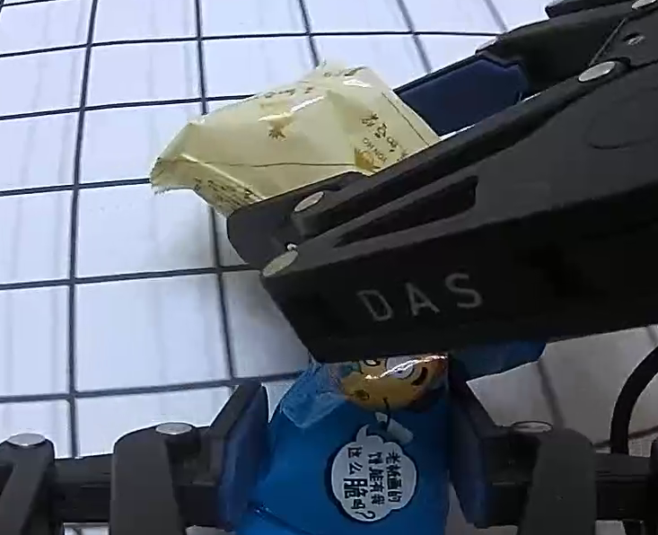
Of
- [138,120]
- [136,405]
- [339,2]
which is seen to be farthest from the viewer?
[339,2]

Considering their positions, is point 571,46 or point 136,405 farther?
point 136,405

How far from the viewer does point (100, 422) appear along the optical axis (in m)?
0.18

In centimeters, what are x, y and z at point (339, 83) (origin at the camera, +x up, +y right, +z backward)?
(4.7, 0.3, -16.9)

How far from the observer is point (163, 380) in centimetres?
19.0

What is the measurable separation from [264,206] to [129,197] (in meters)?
0.08

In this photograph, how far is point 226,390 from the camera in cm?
19.0

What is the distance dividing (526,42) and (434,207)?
9.1cm

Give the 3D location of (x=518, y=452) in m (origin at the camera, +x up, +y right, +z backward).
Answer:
(-0.030, 0.030, -0.102)

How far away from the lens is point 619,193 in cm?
6.8

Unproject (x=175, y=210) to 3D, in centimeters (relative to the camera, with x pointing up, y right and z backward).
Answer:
(1.9, -5.2, -22.1)

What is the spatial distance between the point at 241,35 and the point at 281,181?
0.449 ft

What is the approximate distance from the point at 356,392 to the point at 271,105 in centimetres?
7.8

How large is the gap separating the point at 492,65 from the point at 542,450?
4.49 inches

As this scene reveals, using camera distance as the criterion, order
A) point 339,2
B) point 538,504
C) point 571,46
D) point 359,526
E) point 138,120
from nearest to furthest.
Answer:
1. point 538,504
2. point 359,526
3. point 571,46
4. point 138,120
5. point 339,2

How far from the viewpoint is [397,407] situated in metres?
0.13

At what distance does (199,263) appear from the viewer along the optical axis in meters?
0.21

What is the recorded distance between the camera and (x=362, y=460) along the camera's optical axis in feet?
0.41

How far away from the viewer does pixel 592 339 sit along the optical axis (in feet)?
0.70

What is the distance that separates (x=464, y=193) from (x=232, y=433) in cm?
5.6

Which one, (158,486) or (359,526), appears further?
(359,526)

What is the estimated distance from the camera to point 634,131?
0.08 m

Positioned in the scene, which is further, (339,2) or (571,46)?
(339,2)
